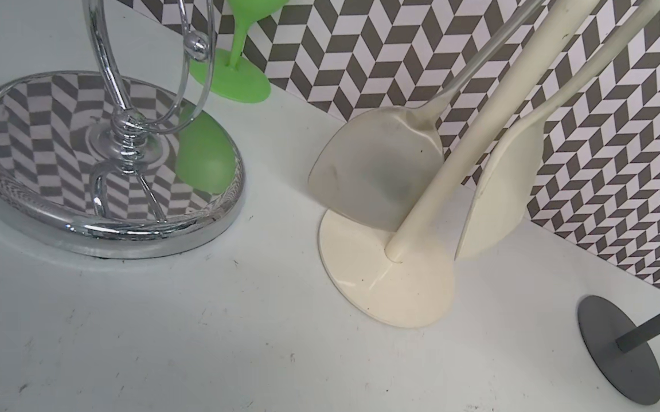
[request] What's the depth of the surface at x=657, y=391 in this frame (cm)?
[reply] Roughly 38.8 centimetres.
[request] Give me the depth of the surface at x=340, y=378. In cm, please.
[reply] Roughly 27.8 centimetres.
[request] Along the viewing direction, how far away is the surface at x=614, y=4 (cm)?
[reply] Roughly 34.9 centimetres.
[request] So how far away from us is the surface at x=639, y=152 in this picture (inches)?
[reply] Roughly 17.1 inches.
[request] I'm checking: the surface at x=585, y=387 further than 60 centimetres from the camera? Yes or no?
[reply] No.
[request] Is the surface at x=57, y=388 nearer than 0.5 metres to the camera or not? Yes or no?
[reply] Yes.
